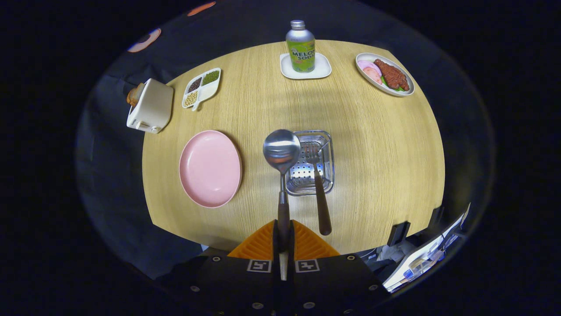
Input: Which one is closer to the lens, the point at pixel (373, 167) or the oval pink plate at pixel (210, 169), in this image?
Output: the point at pixel (373, 167)
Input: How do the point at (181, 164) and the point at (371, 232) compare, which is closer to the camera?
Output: the point at (371, 232)
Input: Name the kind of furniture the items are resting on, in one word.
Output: Table
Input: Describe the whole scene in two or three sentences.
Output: A wide-angle view looks down on a light wood-grain surface holding a pink plate, a sectioned white dish with small portions of food, a bottle with a green label, and a plate with what looks like meat. Near the middle, a metal spoon and a fork with a brown handle lie at a metal tray with holes in it. Part of the gripper, with orange pieces, shows at the bottom edge, and the surroundings are dark.
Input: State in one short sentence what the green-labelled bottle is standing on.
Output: The green-labelled bottle is standing on a white dish.
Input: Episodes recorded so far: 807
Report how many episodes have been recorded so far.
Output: 807 episodes
